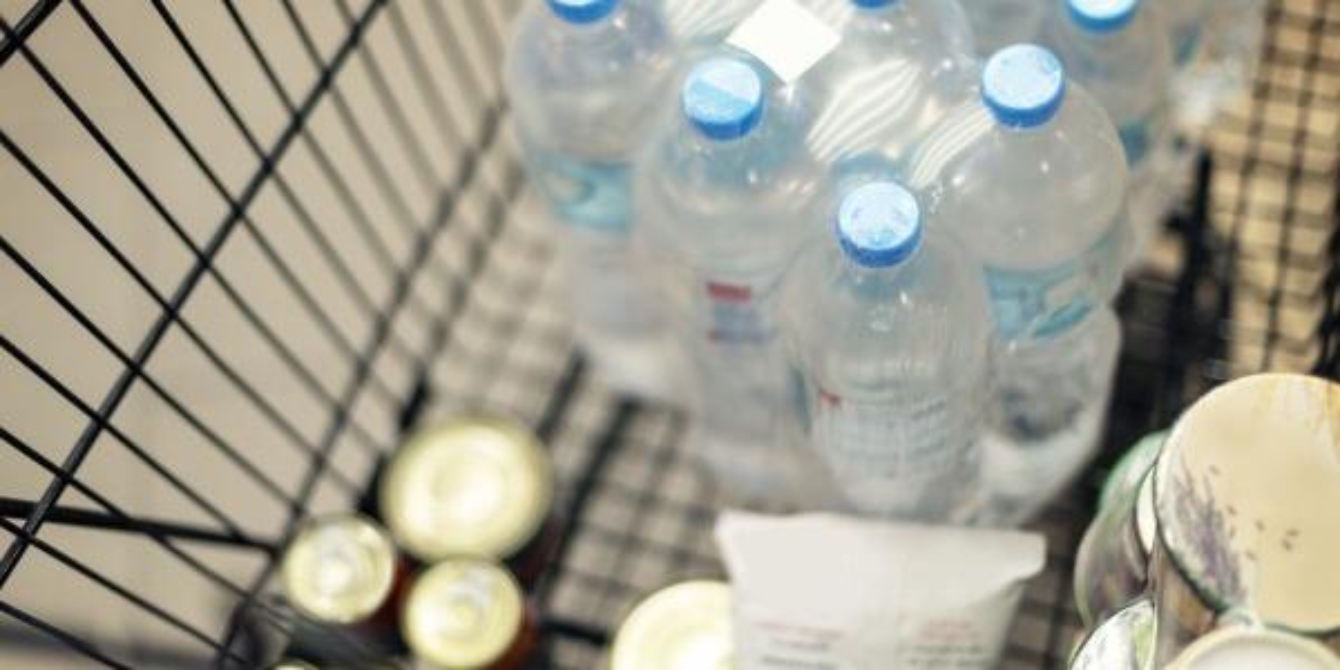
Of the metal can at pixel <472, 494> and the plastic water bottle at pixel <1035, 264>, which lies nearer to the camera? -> The plastic water bottle
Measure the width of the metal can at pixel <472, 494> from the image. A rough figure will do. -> Approximately 0.07m
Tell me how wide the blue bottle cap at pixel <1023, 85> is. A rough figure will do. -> Approximately 0.03m
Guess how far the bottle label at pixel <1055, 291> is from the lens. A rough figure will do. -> Approximately 0.81m
